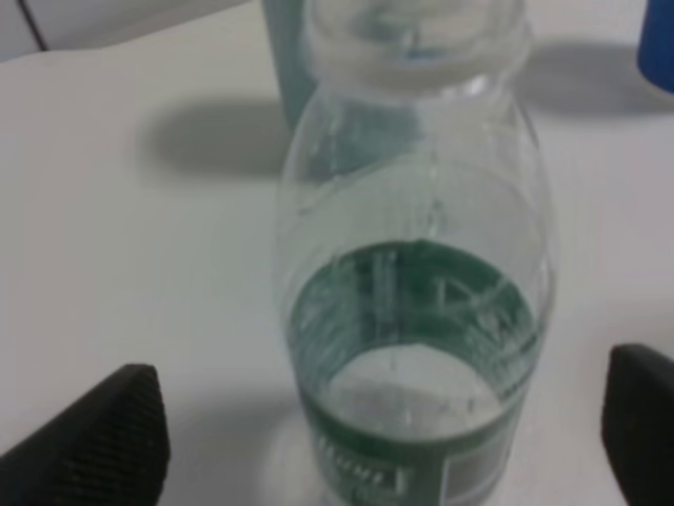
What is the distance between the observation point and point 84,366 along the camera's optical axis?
21.8 cm

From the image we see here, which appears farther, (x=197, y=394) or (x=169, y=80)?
(x=169, y=80)

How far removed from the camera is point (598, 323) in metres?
0.224

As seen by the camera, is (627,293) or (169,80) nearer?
(627,293)

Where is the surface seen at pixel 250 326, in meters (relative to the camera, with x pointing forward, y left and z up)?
(0.229, 0.031, -0.028)

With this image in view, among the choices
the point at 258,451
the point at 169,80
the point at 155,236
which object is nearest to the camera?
the point at 258,451

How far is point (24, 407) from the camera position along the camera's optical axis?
20.7 cm

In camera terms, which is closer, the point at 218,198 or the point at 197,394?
the point at 197,394

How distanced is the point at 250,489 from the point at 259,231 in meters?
0.115

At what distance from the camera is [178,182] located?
29.7 centimetres

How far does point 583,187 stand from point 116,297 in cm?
19.9

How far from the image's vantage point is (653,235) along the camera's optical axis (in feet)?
0.836

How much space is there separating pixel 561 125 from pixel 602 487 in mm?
191

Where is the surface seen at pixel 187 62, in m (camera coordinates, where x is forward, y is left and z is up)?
(0.388, 0.089, 0.112)

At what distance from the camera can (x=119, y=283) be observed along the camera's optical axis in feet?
0.812

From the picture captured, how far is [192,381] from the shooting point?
0.694ft

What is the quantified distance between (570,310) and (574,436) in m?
0.051

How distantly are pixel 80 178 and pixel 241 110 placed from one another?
0.091 m

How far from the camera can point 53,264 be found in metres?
0.257

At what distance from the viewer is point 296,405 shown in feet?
0.669

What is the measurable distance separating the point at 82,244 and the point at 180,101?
120mm

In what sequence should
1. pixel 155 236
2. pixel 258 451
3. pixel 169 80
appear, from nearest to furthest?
pixel 258 451
pixel 155 236
pixel 169 80

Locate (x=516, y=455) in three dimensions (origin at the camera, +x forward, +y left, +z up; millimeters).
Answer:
(188, -52, -60)
